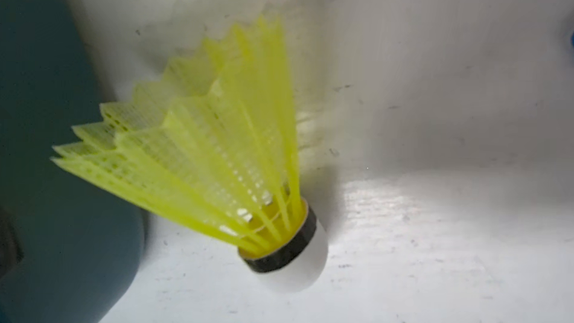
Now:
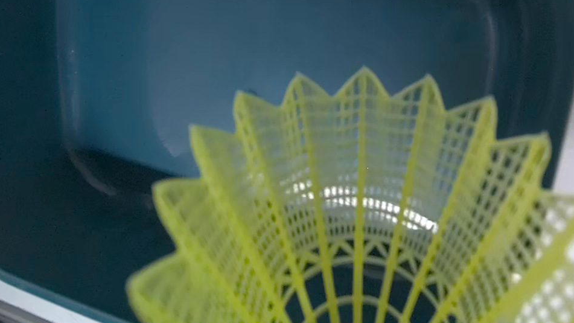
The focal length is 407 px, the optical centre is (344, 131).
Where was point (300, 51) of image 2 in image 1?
out of view
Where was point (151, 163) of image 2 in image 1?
out of view
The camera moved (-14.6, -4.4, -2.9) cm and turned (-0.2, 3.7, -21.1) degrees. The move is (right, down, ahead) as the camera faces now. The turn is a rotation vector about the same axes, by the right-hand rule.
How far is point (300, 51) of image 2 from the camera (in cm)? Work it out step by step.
Same point in image 1: out of view, so can't triangulate
Depth by eye ≈ 18.4 cm
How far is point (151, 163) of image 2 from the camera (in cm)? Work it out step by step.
Same point in image 1: out of view, so can't triangulate
Depth by eye ≈ 21.7 cm
